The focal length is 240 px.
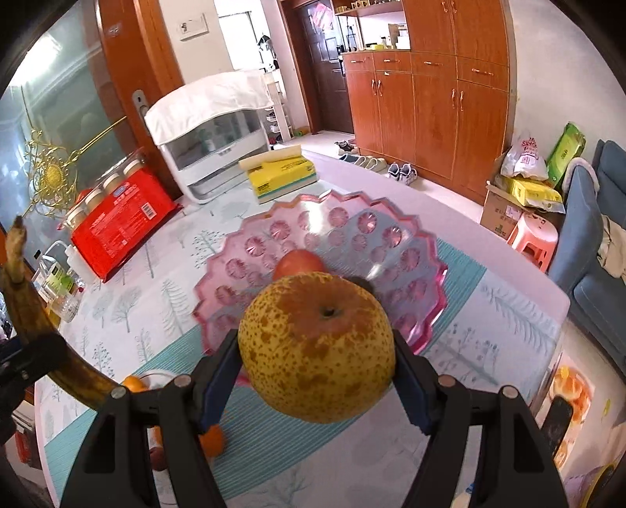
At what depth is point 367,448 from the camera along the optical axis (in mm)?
176

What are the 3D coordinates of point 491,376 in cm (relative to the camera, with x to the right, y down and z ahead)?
(19.2, 11.6, 18.4)

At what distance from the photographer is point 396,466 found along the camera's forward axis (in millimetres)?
156

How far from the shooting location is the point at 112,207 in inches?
16.37

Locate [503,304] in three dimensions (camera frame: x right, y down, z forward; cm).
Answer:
(24.3, 4.6, 23.2)

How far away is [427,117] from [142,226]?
179.2cm

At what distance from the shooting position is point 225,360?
3.51 inches

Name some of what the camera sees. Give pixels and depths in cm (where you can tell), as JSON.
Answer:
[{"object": "red fruit", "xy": [299, 262], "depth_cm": 25.7}, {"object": "speckled yellow pear", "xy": [317, 348], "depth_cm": 7.5}, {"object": "scalloped pink glass bowl", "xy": [352, 231]}]

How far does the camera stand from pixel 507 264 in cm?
26.7

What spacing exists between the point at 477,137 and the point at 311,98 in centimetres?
235.4

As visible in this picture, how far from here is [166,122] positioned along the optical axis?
0.362 metres

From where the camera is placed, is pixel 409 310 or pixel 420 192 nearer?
pixel 409 310

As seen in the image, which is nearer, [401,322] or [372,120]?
[401,322]

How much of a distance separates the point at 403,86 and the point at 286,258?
1797mm

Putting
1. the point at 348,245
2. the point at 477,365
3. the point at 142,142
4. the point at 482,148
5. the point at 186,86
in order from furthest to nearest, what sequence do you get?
the point at 482,148 → the point at 142,142 → the point at 186,86 → the point at 348,245 → the point at 477,365

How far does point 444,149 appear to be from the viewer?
1388 mm

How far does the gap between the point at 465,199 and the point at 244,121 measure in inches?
64.48

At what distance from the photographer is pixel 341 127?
2.737 meters
